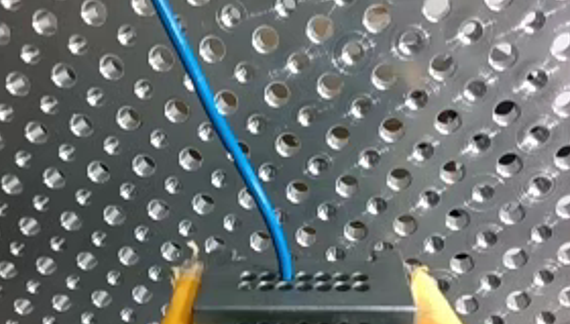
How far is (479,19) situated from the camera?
21.0cm

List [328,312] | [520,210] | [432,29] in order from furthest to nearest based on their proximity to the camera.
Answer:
[520,210], [432,29], [328,312]

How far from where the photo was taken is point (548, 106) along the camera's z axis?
217mm

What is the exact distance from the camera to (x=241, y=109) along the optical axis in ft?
0.768

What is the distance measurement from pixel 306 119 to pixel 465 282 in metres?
0.093

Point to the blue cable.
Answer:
[210,109]

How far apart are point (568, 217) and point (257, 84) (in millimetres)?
128

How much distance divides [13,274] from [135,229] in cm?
6.8

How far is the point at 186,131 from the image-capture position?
9.48 inches

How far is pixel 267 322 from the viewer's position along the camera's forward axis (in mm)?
111

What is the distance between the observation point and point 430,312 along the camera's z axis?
11.7 centimetres

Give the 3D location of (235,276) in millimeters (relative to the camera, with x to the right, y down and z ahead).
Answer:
(-10, 23, 120)

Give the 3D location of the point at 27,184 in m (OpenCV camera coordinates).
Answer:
(-0.108, 0.010, 0.261)

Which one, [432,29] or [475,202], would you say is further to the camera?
[475,202]

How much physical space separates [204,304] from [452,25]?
14.3 centimetres

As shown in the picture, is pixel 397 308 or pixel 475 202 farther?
pixel 475 202

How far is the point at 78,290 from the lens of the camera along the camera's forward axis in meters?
0.278

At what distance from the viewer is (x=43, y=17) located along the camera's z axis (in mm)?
234
